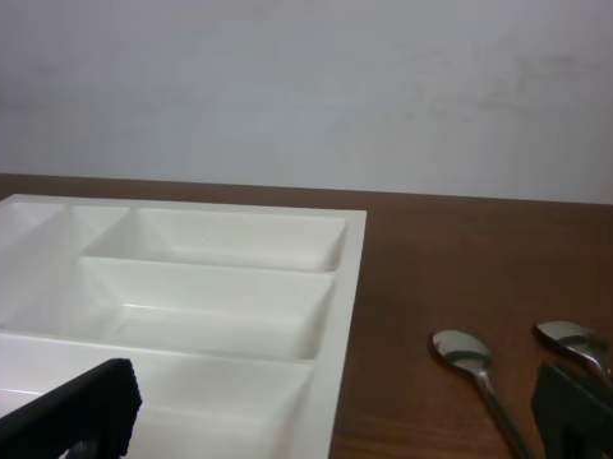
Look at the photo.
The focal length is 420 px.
Would the gripper have to move left or right to meet the shiny metal spoon seen at <568, 338>? -> Right.
11 cm forward along the gripper axis — would that still leave it short of the shiny metal spoon seen at <568, 338>? Return a boolean. -> True
Tell me if the white plastic five-compartment cutlery tray seen at <197, 288> is further right than the fingers. Return a boolean. -> False
How much more must the gripper move forward for its fingers to be level with the white plastic five-compartment cutlery tray seen at <197, 288> (centimeters)? -> 24.6 cm.
